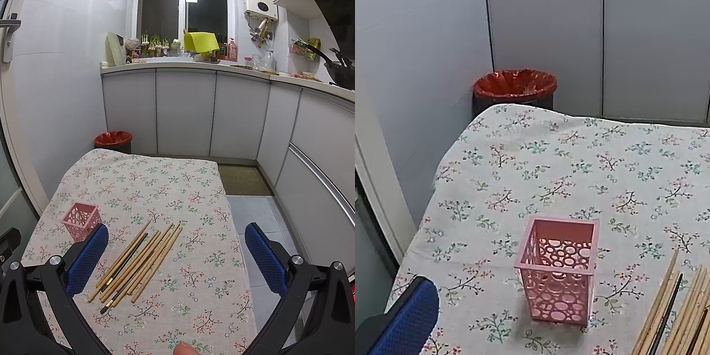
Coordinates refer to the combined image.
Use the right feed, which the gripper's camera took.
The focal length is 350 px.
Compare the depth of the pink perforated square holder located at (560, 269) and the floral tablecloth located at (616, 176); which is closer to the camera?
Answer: pink perforated square holder
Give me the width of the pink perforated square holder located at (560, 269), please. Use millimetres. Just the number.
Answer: 73
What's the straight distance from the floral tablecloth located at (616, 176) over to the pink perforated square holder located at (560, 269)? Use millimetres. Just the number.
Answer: 311
